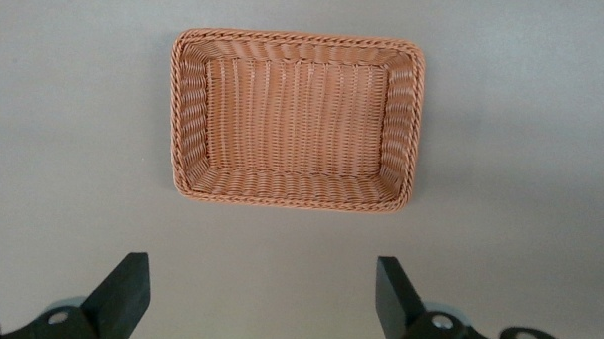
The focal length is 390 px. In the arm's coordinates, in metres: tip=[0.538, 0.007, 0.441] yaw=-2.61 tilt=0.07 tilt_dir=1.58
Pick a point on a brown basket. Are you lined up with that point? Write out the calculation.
Brown basket: at (290, 120)
Where the gripper would land: (291, 128)
Gap right in the image ≈ -0.003 m
Gap up in the image ≈ 0.013 m
Image right, in the arm's axes = (cos(yaw), sin(yaw)) = (cos(-2.61), sin(-2.61)) = (-0.862, -0.507)
Image up, in the arm's axes = (-sin(yaw), cos(yaw)) = (0.507, -0.862)
Move = gap right · image right + gap up · image up = -0.003 · (-0.862, -0.507) + 0.013 · (0.507, -0.862) = (0.009, -0.010) m
Target = tip + move = (0.538, 0.007) + (0.009, -0.010) = (0.547, -0.003) m
Distance to move = √(0.009² + (-0.010)²) = 0.013 m
Lined up (within 0.02 m)? 0.013 < 0.02, so yes
